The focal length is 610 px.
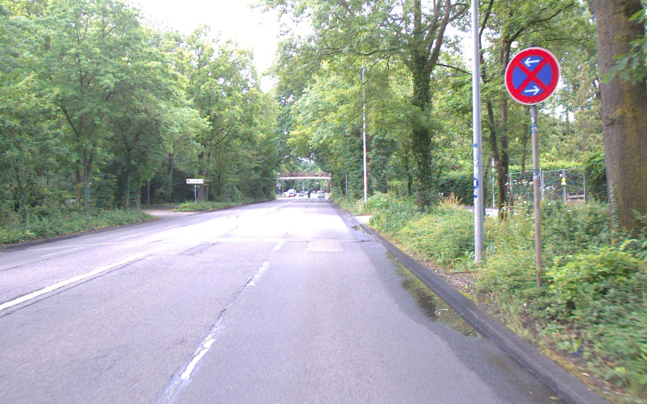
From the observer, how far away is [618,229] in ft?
23.6

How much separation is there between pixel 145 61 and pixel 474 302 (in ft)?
83.1

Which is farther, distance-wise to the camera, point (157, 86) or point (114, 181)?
point (114, 181)

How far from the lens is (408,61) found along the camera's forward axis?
69.9 feet

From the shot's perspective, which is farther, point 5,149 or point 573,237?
point 5,149

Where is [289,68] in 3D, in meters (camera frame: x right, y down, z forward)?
(-1.04, -3.91, 18.66)

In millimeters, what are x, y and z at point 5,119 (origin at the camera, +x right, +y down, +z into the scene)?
(-10524, -2595, 20298)

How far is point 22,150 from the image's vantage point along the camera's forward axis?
2234cm

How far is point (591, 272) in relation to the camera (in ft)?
19.9

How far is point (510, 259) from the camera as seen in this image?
803cm

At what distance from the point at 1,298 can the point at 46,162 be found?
19.5 m

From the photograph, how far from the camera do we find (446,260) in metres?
11.1

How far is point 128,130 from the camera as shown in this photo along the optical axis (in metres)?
33.9

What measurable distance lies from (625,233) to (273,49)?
12.9 metres

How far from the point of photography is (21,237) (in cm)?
2133

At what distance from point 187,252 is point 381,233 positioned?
737 cm

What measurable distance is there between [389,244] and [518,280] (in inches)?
374

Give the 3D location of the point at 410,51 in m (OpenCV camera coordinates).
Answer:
(2.46, -4.08, 17.13)

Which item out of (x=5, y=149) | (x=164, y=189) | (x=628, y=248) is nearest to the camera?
(x=628, y=248)

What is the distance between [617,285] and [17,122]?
68.0ft

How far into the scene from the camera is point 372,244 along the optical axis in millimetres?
17423

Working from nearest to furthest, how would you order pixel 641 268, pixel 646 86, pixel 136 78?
1. pixel 641 268
2. pixel 646 86
3. pixel 136 78
